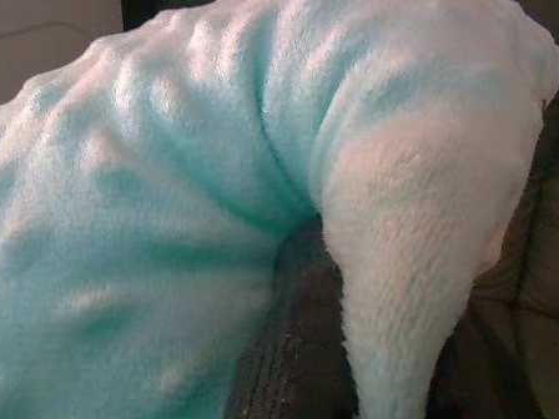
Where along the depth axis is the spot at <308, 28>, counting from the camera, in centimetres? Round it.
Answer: Looks like 10 centimetres.
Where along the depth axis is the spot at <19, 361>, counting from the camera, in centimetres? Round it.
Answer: It's 8 centimetres away.
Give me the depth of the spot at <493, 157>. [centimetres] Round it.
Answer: The camera is 7 centimetres from the spot at <493, 157>.
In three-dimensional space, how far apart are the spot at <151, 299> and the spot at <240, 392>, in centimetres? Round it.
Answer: They're about 3 centimetres apart.
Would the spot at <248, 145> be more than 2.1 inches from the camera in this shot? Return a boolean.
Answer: True
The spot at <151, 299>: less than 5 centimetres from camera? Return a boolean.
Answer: False
